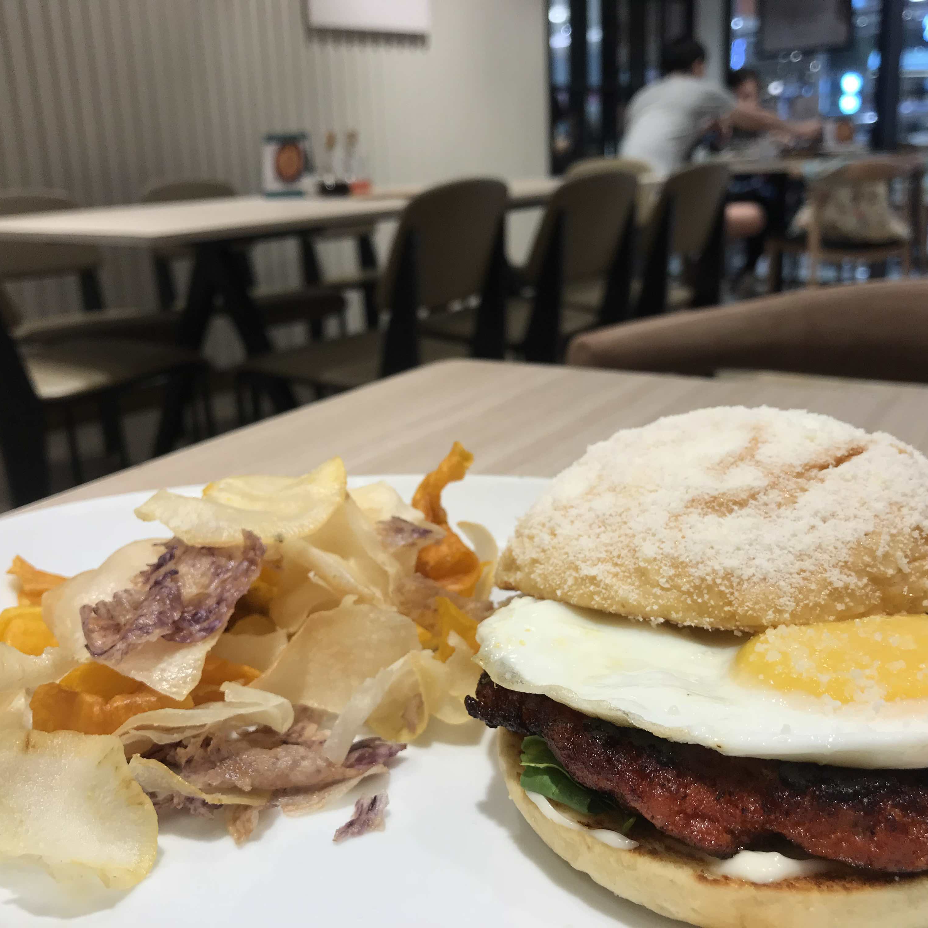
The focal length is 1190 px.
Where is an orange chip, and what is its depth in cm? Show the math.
Position in the image: (95, 701)
Edges: (31, 705), (188, 697)
Apparent size = √((188 - 31)² + (705 - 697)²) = 157 px
Physical size ≈ 3.3 cm
Distance = focal length × physical size / apparent size = 1190 × 3.3 / 157 = 25.0 cm
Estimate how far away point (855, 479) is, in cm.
24.8
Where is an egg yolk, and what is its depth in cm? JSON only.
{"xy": [878, 660], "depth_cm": 21.5}
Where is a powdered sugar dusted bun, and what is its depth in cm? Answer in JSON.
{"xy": [748, 525], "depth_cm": 24.0}
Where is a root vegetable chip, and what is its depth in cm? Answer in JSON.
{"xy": [43, 803], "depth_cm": 22.4}
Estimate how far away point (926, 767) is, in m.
0.213
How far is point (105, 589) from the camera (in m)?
0.264
